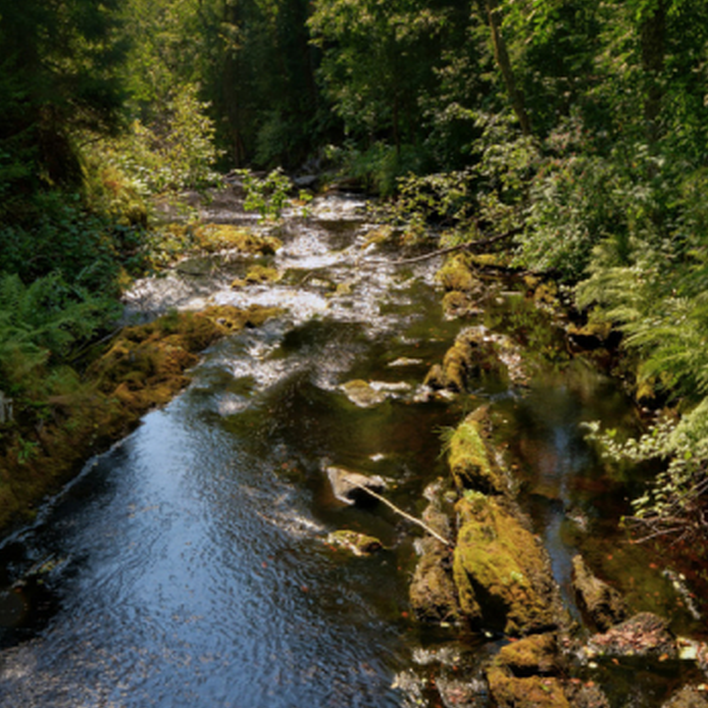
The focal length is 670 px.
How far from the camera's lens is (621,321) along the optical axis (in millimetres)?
10303

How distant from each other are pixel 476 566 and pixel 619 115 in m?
8.52

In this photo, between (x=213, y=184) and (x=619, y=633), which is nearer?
(x=619, y=633)

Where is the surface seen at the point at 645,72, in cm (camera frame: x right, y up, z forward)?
(385, 376, 877)

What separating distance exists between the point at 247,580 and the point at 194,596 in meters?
0.47

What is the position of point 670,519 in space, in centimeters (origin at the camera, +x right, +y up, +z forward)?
(258, -132, 589)

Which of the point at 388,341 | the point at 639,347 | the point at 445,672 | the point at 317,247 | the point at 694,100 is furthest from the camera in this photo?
the point at 317,247

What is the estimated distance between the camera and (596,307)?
1118 cm

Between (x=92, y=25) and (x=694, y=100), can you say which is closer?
(x=694, y=100)

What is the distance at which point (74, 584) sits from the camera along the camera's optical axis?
19.4 ft

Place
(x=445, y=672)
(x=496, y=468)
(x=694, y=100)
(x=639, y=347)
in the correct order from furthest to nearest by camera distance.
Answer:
1. (x=639, y=347)
2. (x=496, y=468)
3. (x=694, y=100)
4. (x=445, y=672)

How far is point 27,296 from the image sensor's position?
29.9 ft

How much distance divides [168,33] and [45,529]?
31817 mm

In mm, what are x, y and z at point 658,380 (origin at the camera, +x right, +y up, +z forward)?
(3702, -272, 8580)

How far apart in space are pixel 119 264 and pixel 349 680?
391 inches

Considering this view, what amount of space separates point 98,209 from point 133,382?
5811mm

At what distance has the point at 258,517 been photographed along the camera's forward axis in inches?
275

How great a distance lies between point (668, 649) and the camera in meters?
5.14

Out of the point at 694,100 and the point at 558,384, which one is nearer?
the point at 694,100

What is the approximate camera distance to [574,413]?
347 inches

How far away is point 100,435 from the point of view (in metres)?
8.43

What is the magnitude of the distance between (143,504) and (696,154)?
21.6 feet

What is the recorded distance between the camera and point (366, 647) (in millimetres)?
5312
